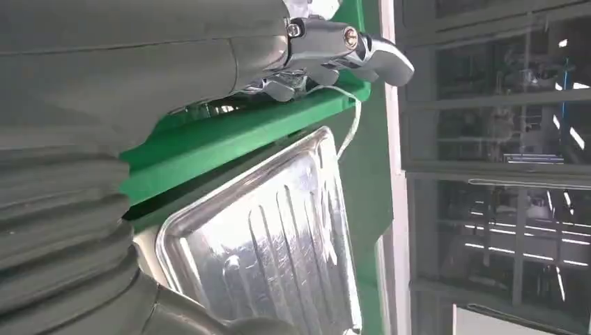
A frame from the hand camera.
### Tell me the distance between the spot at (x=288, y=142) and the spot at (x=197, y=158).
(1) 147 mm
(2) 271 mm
1

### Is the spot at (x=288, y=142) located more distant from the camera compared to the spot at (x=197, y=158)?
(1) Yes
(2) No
1

